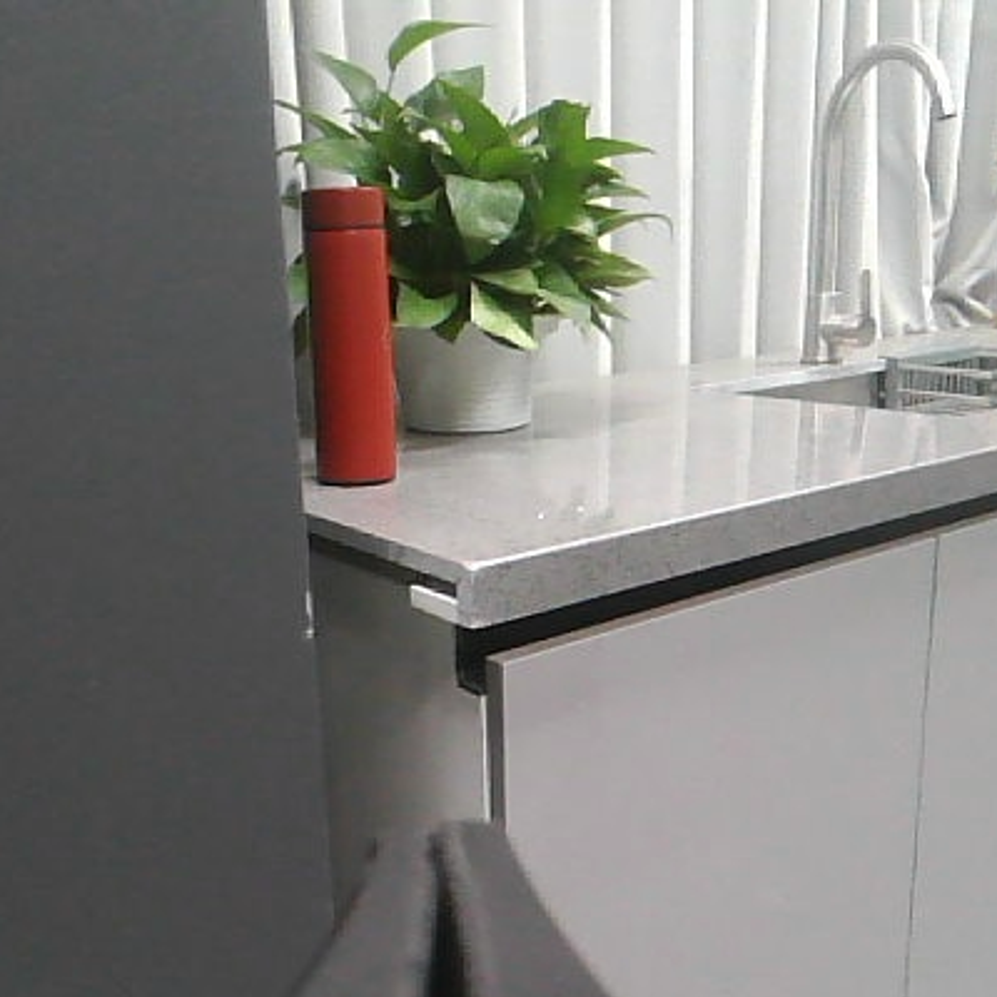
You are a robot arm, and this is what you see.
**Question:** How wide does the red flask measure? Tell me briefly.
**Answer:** About 2.4 inches across.

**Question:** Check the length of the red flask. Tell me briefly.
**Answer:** around 8.6 inches

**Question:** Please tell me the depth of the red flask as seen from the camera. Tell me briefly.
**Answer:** That's 35.6 inches.

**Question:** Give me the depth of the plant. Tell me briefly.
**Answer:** 40.7 inches or so.

